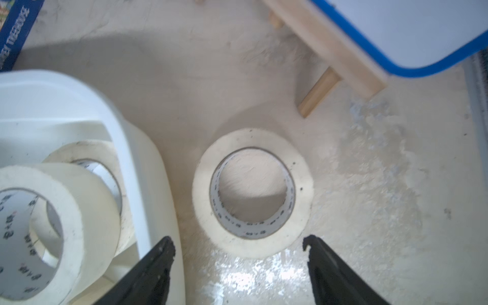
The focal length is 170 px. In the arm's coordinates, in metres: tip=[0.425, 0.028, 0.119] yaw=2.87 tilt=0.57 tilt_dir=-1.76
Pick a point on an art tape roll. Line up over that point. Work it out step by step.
Art tape roll: at (248, 239)
Going straight down, the gripper lands at: (246, 208)
Gap right in the picture ≈ 0.002 m
Gap up in the picture ≈ -0.020 m
Picture right, in the arm's axes = (cos(yaw), sin(yaw)) = (cos(2.87), sin(2.87)) = (-0.963, 0.268)
Picture up, in the arm's axes = (-sin(yaw), cos(yaw)) = (-0.268, -0.963)
Move = gap right × picture right + gap up × picture up = 0.002 × (-0.963, 0.268) + (-0.020) × (-0.268, -0.963) = (0.003, 0.020) m
Goal = tip + move = (0.425, 0.028) + (0.003, 0.020) = (0.428, 0.048) m
Length of the move = √(0.003² + 0.020²) = 0.02022 m
Lined up before the move (within 0.02 m)? 0.02022 ≥ 0.02, so no
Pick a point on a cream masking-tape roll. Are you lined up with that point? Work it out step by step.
Cream masking-tape roll: at (92, 153)
Going straight down, the gripper lands at: (246, 208)
Gap right in the picture ≈ -0.154 m
Gap up in the picture ≈ 0.055 m
Picture right, in the arm's axes = (cos(yaw), sin(yaw)) = (cos(2.87), sin(2.87)) = (-0.963, 0.268)
Picture up, in the arm's axes = (-sin(yaw), cos(yaw)) = (-0.268, -0.963)
Move = gap right × picture right + gap up × picture up = -0.154 × (-0.963, 0.268) + 0.055 × (-0.268, -0.963) = (0.134, -0.094) m
Goal = tip + move = (0.425, 0.028) + (0.134, -0.094) = (0.559, -0.066) m
Length of the move = √(0.134² + (-0.094)²) = 0.164 m
Lined up (within 0.02 m)? 0.164 ≥ 0.02, so no
